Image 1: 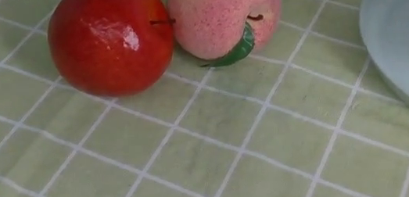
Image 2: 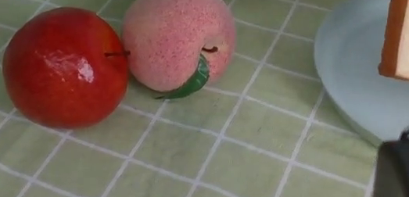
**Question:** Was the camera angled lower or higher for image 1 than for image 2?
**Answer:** lower

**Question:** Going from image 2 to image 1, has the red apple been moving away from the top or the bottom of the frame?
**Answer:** the bottom

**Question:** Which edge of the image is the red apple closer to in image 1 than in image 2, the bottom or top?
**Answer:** top

